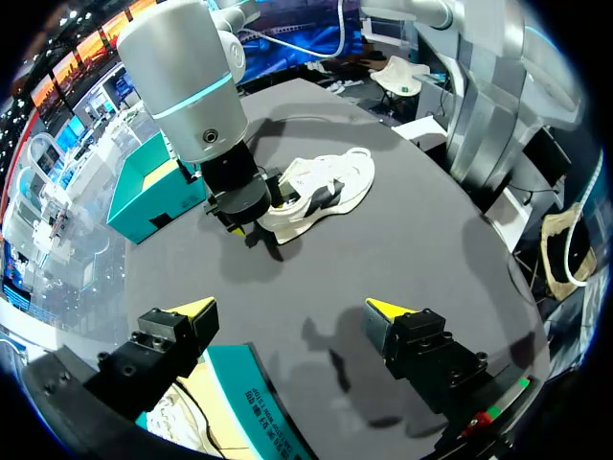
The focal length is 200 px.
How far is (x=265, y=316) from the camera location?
1.146ft

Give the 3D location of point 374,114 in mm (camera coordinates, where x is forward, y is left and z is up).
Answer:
(1869, -821, 1265)

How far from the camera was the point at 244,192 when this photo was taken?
0.24 metres

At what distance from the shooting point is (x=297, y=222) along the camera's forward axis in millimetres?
398

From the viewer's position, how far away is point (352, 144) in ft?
1.75

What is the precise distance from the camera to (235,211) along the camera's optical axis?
0.761 ft

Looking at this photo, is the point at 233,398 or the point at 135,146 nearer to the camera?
the point at 233,398

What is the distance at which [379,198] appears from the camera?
16.95 inches

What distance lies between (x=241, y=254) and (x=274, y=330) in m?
0.17

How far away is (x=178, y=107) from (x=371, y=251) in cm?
37.9

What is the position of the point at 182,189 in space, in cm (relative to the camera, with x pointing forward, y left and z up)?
(45.7, 30.7, 10.5)

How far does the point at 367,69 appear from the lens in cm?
263.1

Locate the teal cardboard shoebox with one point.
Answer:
[263, 407]

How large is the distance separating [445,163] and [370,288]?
30.93 inches

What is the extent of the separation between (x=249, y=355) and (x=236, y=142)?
1.099 ft

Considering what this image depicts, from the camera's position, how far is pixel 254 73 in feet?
6.42

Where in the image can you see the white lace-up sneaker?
[326,187]

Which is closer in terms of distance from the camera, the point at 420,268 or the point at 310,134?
the point at 420,268

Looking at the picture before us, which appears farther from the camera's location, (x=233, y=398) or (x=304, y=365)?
(x=304, y=365)
